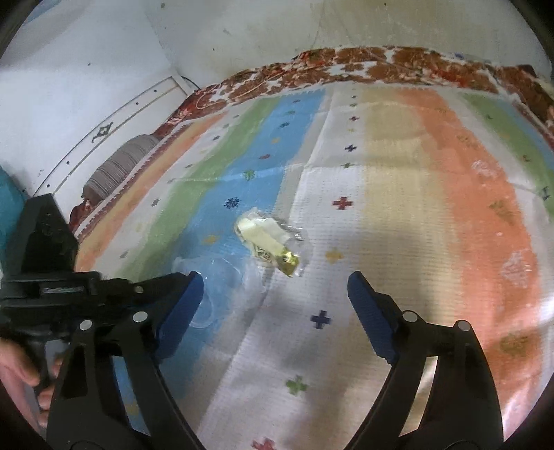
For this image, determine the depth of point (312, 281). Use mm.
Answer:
172 mm
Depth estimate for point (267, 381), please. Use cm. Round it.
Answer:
12 cm
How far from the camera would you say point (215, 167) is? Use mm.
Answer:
377 mm
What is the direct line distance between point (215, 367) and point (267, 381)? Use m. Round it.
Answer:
0.05 m
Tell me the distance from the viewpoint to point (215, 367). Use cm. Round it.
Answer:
14 cm
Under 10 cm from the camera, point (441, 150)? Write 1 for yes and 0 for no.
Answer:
0
